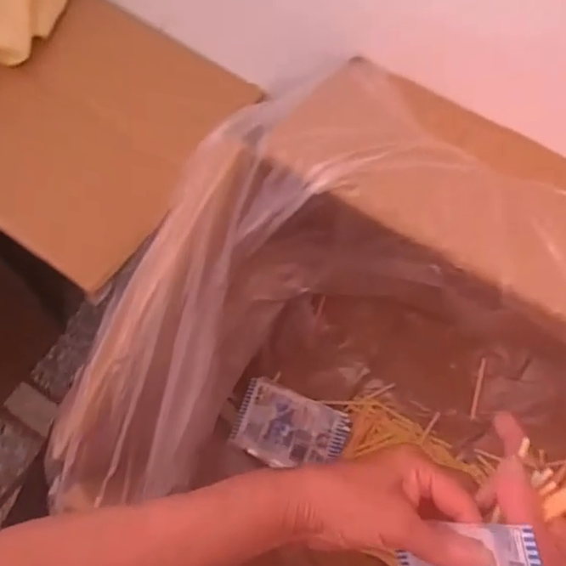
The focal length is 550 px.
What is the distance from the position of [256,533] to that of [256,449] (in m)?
0.232

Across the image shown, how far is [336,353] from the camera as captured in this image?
0.571 metres

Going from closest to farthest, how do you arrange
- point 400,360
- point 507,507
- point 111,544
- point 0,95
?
point 111,544 < point 507,507 < point 0,95 < point 400,360

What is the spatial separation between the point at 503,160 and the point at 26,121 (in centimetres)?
38.4

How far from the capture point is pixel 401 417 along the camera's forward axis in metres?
0.565

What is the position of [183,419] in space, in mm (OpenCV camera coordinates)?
(-67, 92, 369)

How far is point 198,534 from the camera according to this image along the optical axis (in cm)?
31.6

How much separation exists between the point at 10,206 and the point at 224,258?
0.205 metres

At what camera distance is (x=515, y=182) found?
13.28 inches

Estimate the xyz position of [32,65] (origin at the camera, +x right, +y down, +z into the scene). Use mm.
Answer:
(-222, -192, 485)

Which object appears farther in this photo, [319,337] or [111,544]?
[319,337]

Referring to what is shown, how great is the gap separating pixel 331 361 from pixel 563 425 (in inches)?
9.02

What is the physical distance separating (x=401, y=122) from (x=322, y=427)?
319 mm

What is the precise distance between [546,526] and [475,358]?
234mm

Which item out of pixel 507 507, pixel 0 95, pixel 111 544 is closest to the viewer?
pixel 111 544

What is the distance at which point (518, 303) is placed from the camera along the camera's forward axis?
0.306 metres

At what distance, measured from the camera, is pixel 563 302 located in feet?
0.976

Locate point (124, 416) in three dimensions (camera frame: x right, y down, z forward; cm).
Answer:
(-10.2, 8.6, 35.3)

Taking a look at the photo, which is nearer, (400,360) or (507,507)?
(507,507)

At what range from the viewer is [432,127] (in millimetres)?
356

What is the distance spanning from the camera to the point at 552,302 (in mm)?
298

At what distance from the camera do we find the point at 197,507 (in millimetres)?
319
